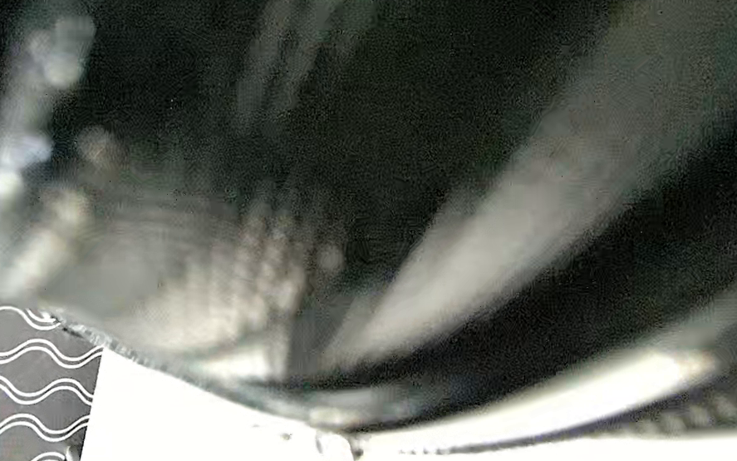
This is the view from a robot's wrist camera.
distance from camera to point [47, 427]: 672 millimetres
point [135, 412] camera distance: 493 millimetres
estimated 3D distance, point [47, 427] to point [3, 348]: 108 millimetres
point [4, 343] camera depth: 639 millimetres
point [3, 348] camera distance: 639 millimetres
